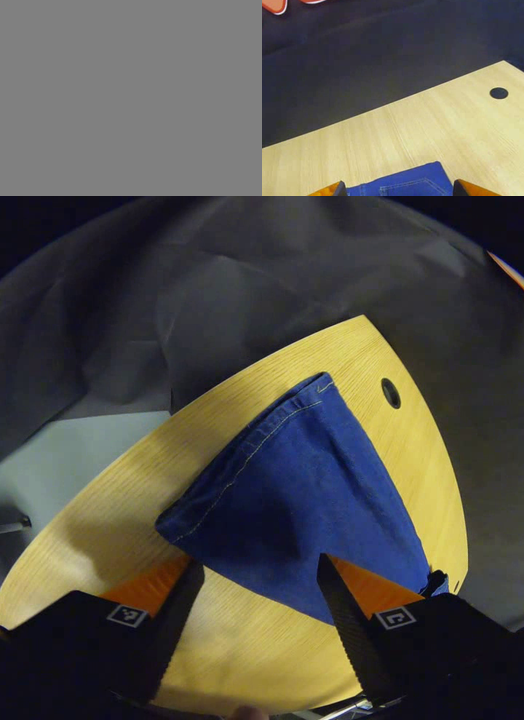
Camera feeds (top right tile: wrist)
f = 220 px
In this image, which is closer: pixel (x=446, y=53) or pixel (x=363, y=22)? pixel (x=363, y=22)
Can you tell if pixel (x=353, y=154) is more than 0.9 m away from the camera? True or false? false
I want to know how far pixel (x=509, y=111) is from the camera. A rough figure will do. 0.46 m
What's the range from the camera to pixel (x=475, y=29)? A rough figure will do. 0.51 m
distance camera pixel (x=448, y=59)
A rough figure will do. 0.56 m
